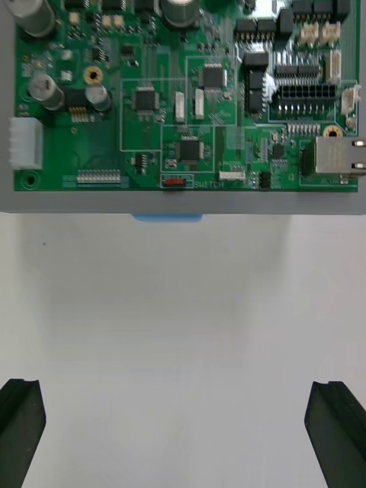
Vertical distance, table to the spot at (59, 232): 0.0 cm.
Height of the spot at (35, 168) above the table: 14.8 cm.
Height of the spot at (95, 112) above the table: 14.7 cm.
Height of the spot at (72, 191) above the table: 14.5 cm.
